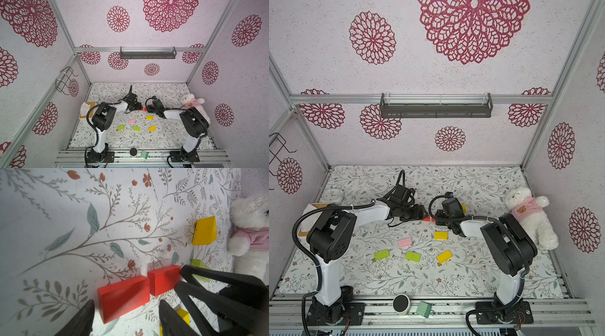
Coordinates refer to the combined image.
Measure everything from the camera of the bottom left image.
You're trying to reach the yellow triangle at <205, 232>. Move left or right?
right

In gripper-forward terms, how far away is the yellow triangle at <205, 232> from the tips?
0.110 m

